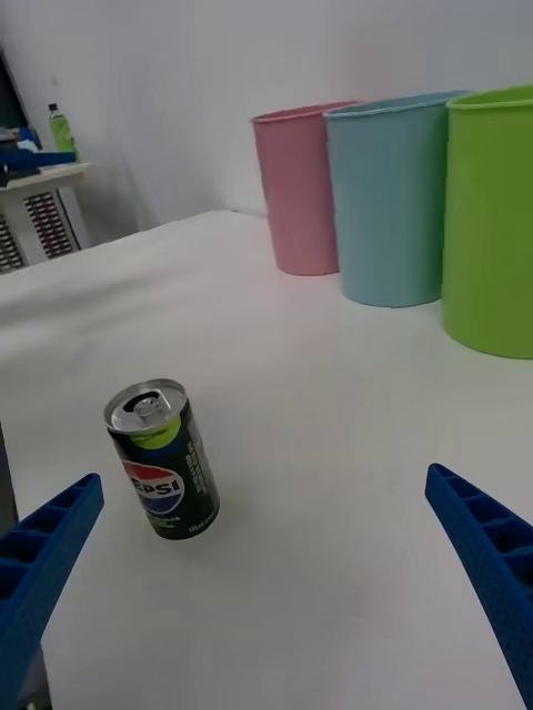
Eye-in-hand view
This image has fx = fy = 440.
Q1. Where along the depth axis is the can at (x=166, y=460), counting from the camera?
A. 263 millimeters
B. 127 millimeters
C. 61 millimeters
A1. A.

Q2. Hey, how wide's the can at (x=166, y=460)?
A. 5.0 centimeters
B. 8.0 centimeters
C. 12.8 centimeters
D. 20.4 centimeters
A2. A.

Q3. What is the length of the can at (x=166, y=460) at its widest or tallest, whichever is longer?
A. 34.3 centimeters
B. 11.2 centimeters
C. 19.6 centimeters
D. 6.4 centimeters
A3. B.

